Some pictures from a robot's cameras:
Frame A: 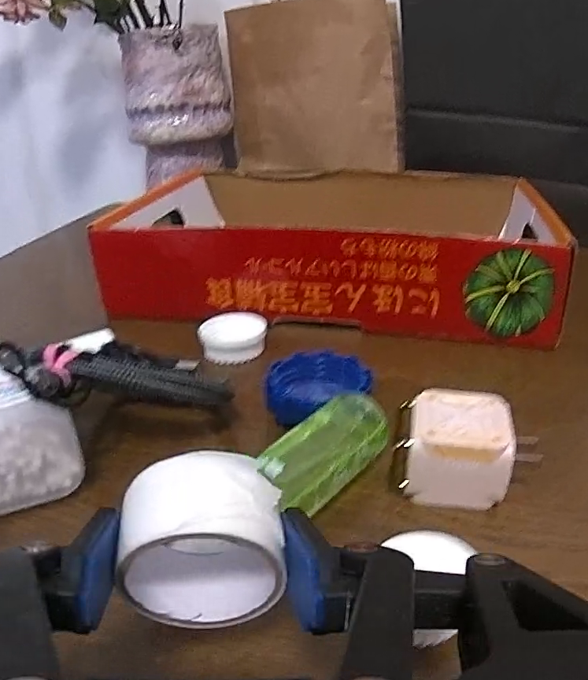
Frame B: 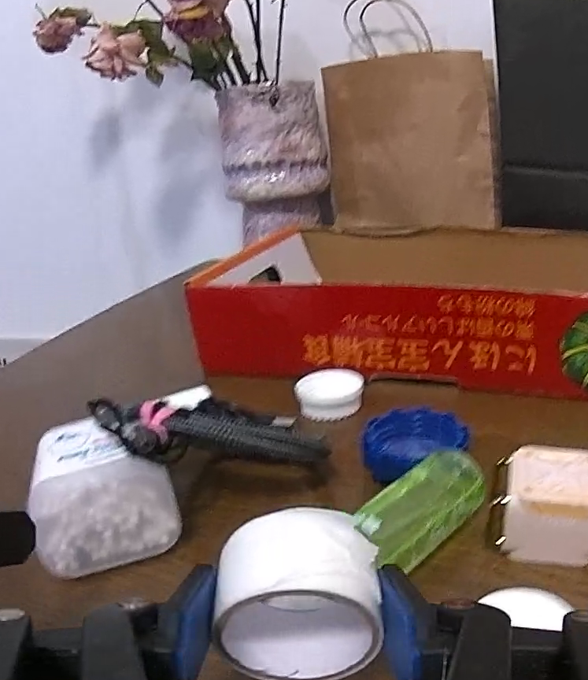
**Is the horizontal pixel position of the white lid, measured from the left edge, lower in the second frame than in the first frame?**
no

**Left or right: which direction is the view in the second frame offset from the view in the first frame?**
left

